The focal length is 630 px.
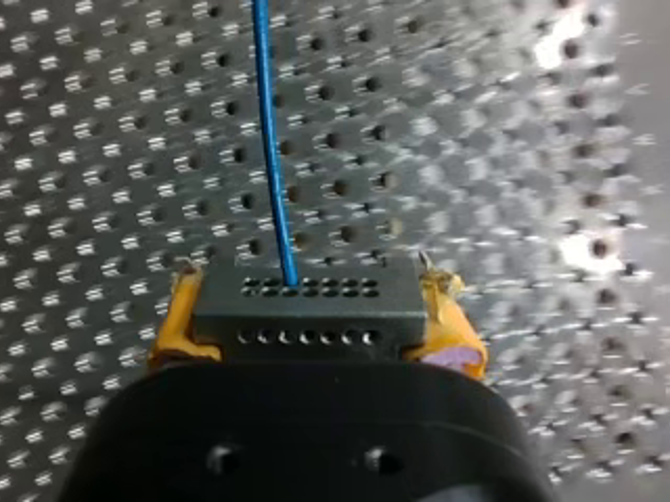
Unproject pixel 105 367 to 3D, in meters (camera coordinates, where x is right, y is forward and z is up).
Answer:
(-0.094, 0.254, -0.048)

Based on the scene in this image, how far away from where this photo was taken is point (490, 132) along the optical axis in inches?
9.69

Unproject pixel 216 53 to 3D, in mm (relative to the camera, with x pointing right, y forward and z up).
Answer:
(-45, 242, 76)

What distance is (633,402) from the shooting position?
0.256 meters

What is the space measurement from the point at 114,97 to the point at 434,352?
0.600ft

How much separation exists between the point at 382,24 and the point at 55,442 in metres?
0.213

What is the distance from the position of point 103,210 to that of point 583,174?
7.40 inches

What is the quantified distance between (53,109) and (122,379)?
0.111 m

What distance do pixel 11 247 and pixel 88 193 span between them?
4.0 cm

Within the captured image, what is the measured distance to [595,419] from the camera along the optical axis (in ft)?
0.843

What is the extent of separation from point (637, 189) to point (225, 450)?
22.2 cm

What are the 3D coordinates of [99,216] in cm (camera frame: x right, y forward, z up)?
(-9.4, 24.8, 1.4)

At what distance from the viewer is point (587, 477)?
0.259m

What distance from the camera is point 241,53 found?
243mm

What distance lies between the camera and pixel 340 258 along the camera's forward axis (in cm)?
25.0

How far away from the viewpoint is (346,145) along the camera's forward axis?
0.244 metres

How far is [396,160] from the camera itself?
0.804ft

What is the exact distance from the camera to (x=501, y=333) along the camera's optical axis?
255 mm
